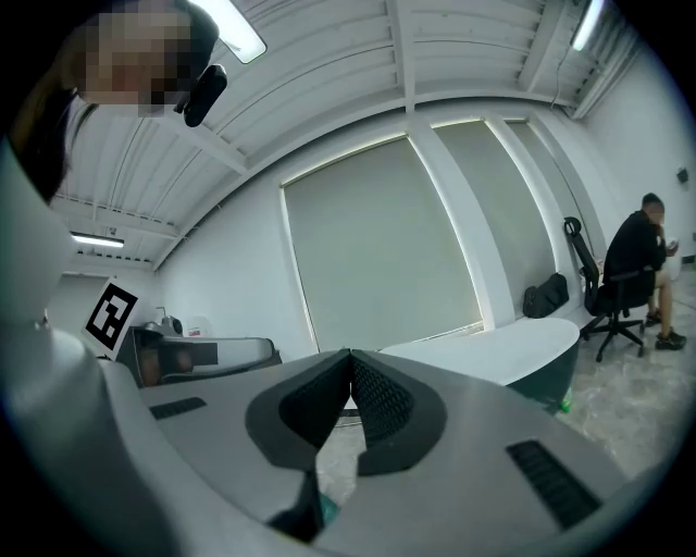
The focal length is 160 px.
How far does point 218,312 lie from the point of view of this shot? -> 1.81 metres
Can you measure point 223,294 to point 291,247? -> 1.13 metres
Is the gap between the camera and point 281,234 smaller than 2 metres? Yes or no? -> yes
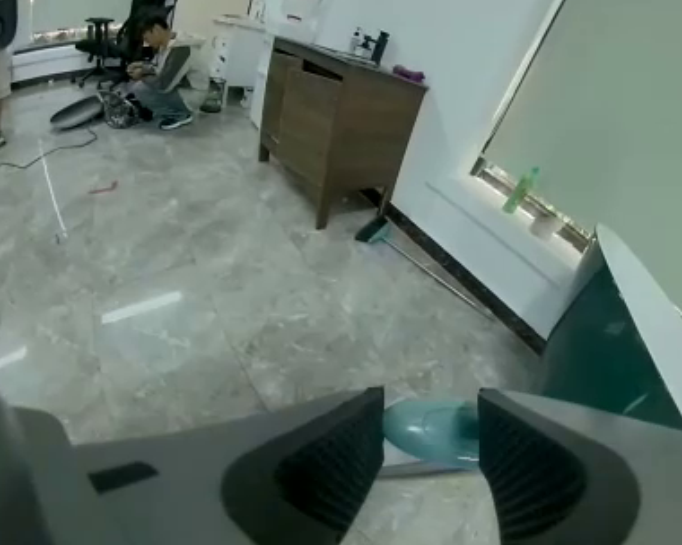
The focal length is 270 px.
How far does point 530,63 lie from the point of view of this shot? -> 0.83 metres
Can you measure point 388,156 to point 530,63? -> 0.84 metres
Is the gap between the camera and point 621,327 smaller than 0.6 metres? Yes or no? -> yes
